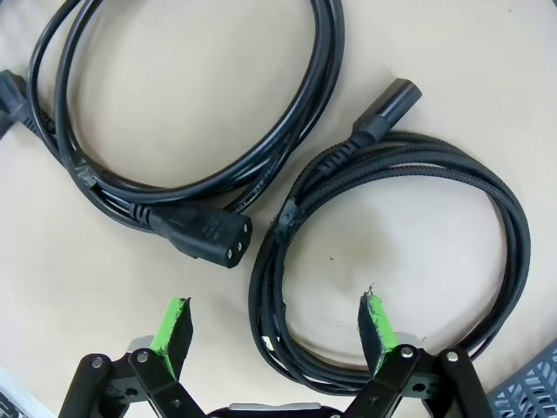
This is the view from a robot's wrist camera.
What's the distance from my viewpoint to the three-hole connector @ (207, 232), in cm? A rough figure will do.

13

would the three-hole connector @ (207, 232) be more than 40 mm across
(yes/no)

No.

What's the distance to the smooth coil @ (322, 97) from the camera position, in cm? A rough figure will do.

13

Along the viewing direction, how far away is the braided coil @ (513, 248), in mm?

146

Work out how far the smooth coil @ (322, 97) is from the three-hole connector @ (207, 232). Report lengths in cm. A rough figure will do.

8

